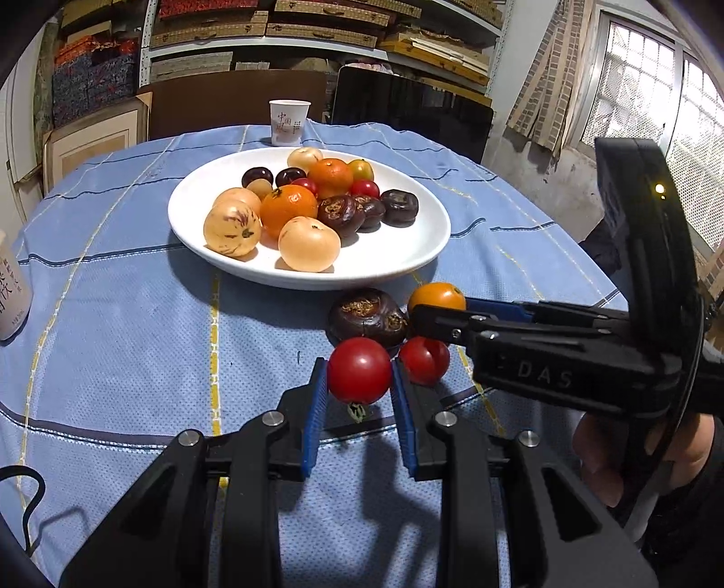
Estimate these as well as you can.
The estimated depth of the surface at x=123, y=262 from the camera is 0.174 m.
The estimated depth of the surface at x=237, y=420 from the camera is 0.121 m.
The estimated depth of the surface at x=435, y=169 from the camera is 0.464 m.
